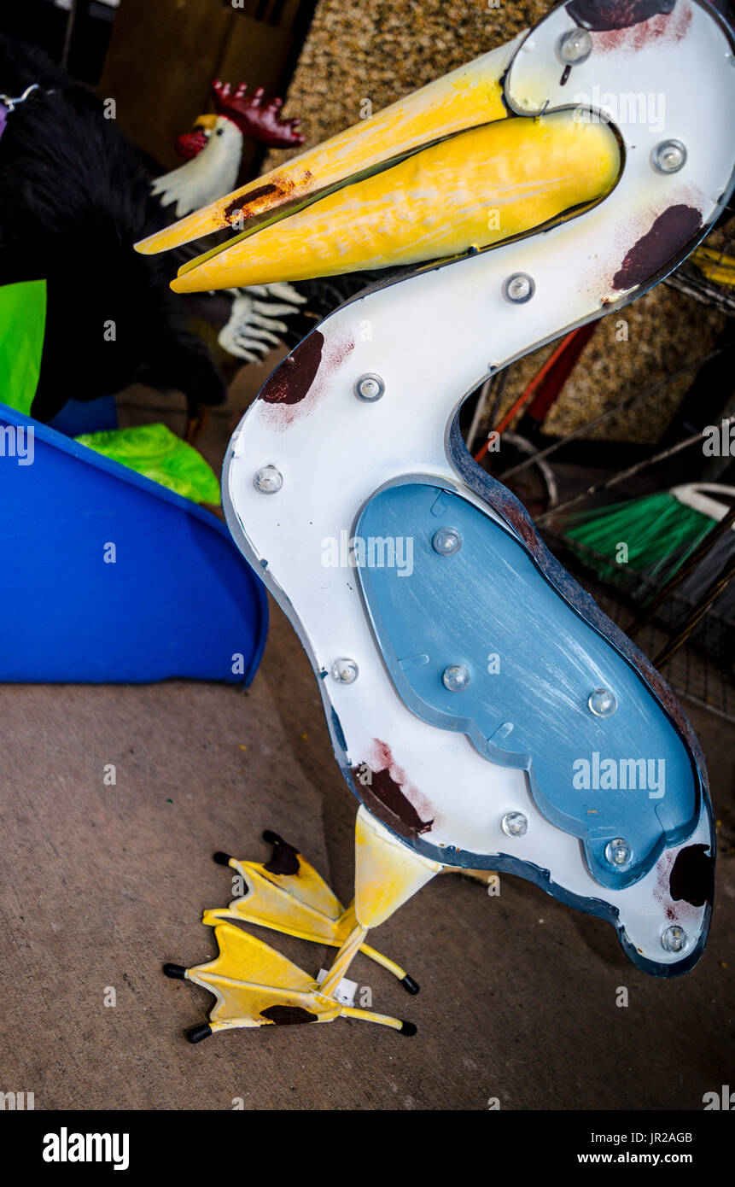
Compare the depth of the green broom head seen at x=637, y=535 and the point at x=481, y=838; which is closer to the camera? Tell me briefly.

The point at x=481, y=838 is nearer.

Between the point at x=201, y=614 and the rooster figurine seen at x=214, y=183, which is nearer the lens? Tell me briefly.

The point at x=201, y=614.

the depth at the point at x=64, y=827? Tell me briefly.

Somewhere near 43.2 inches.

